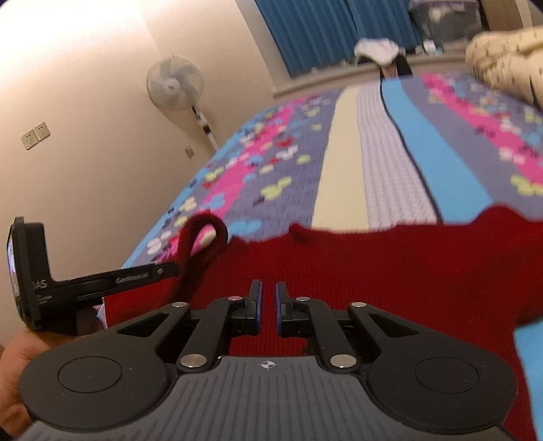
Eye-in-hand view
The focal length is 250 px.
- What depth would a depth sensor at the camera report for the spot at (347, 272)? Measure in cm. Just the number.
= 28.4
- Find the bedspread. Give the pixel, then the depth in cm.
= (380, 176), 43.8 centimeters
